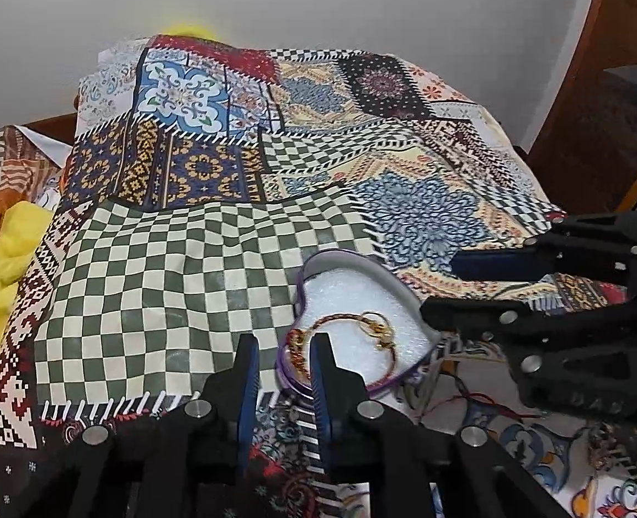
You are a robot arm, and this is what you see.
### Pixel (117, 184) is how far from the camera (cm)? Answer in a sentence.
Pixel (117, 184) is at a depth of 27.9cm.

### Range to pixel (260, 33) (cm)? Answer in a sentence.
Seen from the camera, pixel (260, 33) lies at a depth of 107.0cm.

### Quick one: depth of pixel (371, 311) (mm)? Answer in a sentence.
Pixel (371, 311) has a depth from the camera of 212mm.

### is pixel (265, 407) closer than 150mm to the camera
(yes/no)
no

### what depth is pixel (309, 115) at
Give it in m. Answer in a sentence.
Seen from the camera, pixel (309, 115) lies at a depth of 0.517m.

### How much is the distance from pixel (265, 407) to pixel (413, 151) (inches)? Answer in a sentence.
The vector from pixel (265, 407) to pixel (413, 151) has a length of 12.7in.

